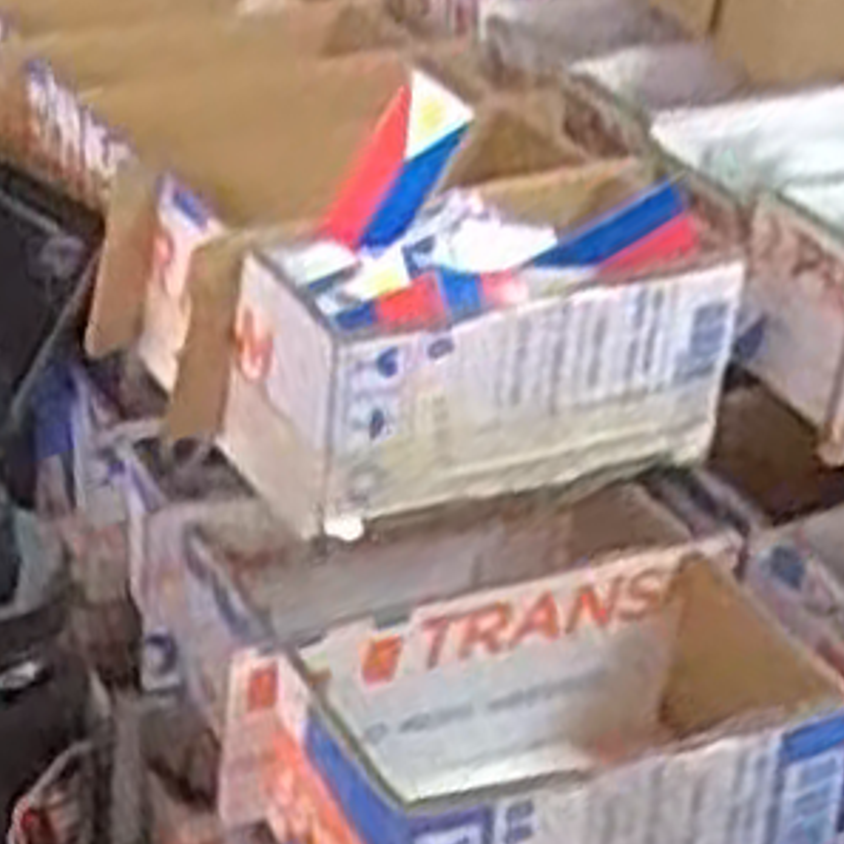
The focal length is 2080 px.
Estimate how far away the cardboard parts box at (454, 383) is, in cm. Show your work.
Edges: (224, 404), (743, 287)
True size: about 17.8 cm
Size in pixels = sqrt((743 - 224)^2 + (404 - 287)^2) = 532 px
Depth = focal length * true size / size in pixels = 2080 * 17.8 / 532 = 69.6 cm
